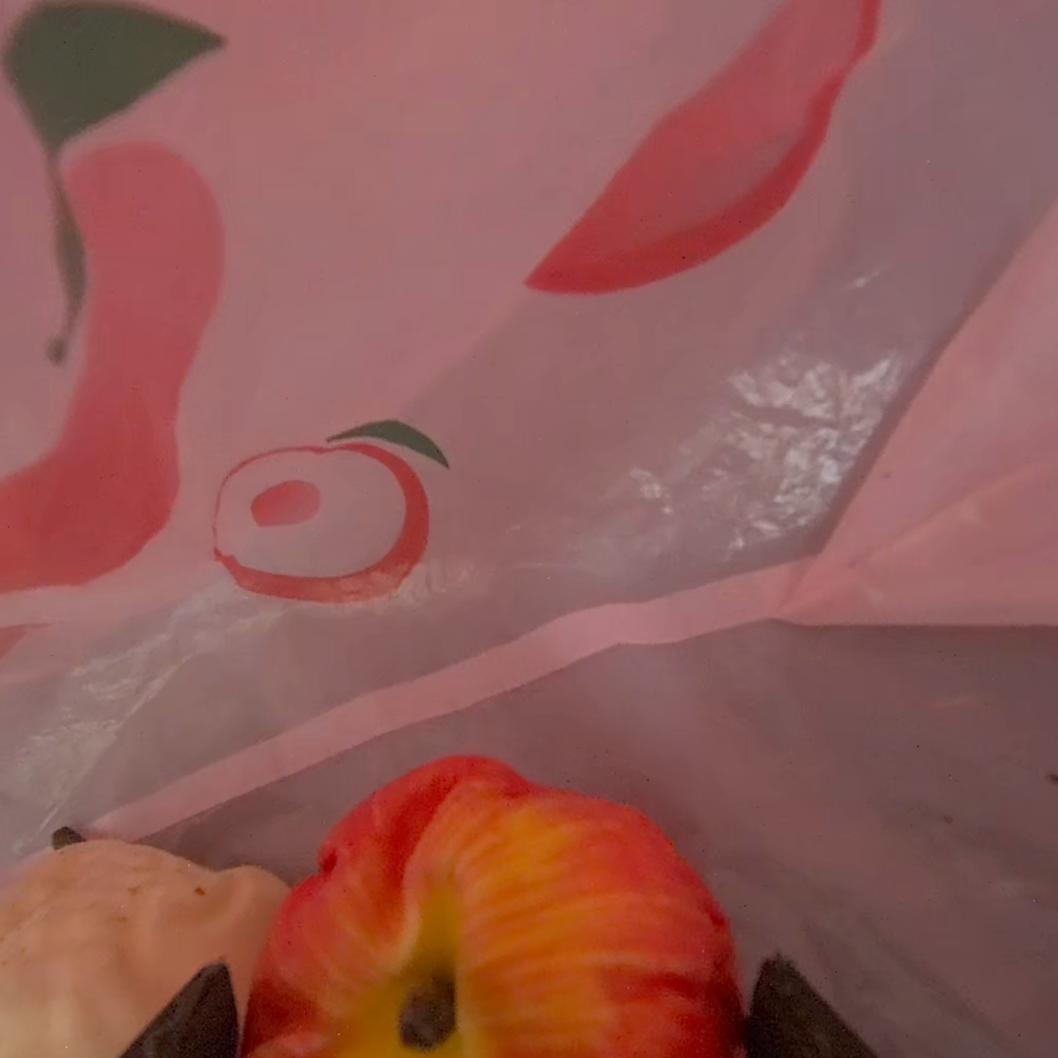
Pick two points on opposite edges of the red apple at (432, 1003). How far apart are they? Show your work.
Real span ≈ 6.1 cm
Endpoints: (249, 1003), (739, 1003)
Apparent span = 739 - 249 = 490 px
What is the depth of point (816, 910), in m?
0.12
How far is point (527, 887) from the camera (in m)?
0.09
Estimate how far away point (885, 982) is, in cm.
11.2
